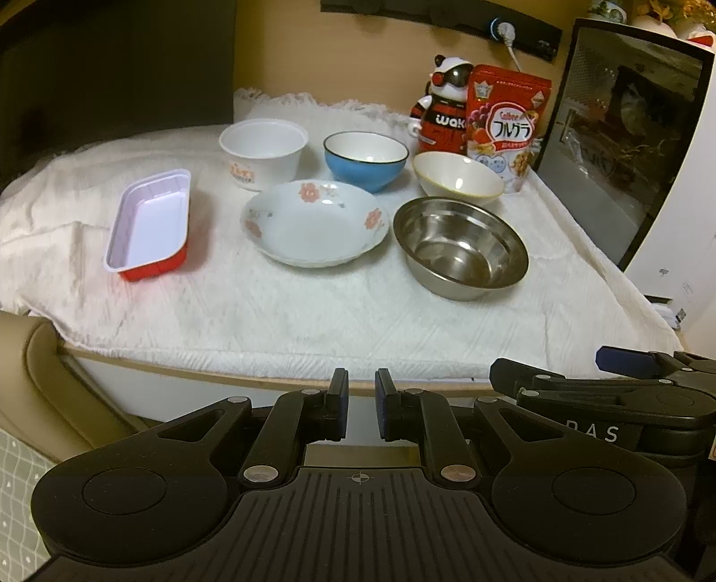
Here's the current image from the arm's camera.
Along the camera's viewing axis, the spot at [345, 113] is 62.2 centimeters out.
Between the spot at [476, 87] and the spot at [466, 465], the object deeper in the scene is the spot at [476, 87].
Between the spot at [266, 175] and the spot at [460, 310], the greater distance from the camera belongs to the spot at [266, 175].
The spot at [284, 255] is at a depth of 40.4 centimeters.
